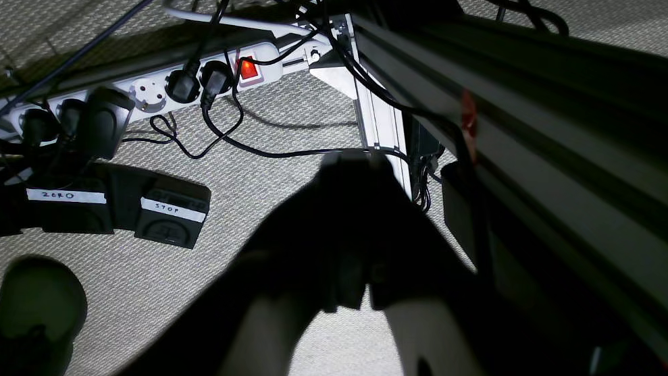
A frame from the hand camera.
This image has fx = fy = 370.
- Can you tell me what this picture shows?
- A power strip with several black plugs and trailing cables lies on a grey carpet near two labelled black boxes, with a dark, blurry gripper in the foreground.
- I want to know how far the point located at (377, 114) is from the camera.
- Approximately 448 millimeters.
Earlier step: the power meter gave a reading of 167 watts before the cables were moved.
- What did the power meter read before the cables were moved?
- It read 167 watts.
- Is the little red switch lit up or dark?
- Lit up
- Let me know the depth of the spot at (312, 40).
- Approximately 401 millimeters.
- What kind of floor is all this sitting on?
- Grey textured carpet
